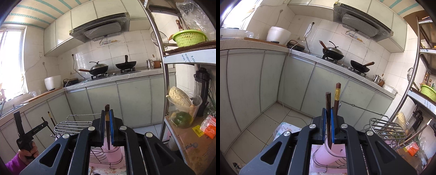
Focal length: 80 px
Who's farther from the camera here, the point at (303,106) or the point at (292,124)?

point at (303,106)

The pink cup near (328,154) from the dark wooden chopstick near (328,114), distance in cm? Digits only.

10.5

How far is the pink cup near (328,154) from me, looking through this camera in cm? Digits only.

13.4

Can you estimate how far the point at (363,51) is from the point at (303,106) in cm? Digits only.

133.7

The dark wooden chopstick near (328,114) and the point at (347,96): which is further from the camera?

point at (347,96)

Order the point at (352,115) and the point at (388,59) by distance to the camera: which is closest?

point at (352,115)

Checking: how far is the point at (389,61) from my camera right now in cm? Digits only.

124.2

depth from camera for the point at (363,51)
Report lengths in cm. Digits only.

128.2

